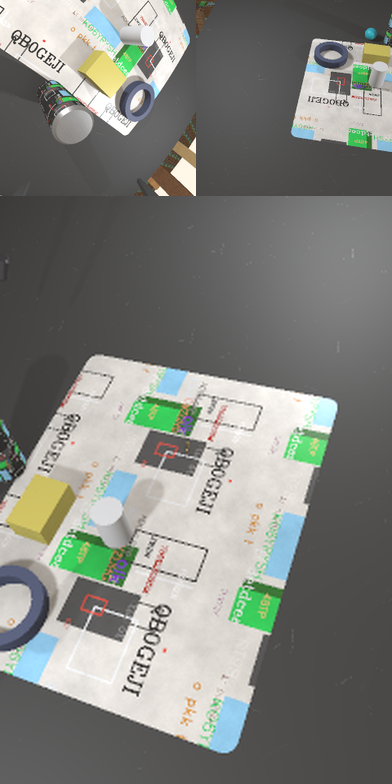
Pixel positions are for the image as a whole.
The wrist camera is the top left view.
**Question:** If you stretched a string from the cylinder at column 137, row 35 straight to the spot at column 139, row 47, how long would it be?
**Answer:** 8.9 cm.

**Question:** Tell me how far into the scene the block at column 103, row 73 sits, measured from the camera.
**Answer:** 27.4 cm.

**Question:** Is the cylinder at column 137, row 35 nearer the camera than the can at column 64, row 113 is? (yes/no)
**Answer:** No.

